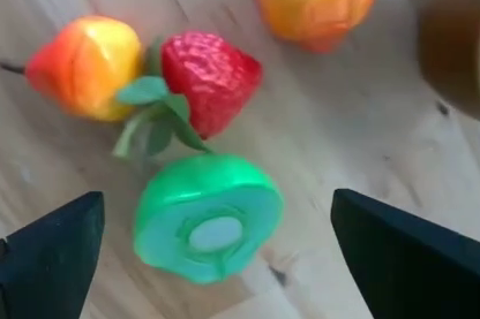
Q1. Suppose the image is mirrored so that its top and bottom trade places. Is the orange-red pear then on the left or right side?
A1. Left.

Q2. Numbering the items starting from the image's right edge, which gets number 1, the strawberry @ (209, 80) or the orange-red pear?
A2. The strawberry.

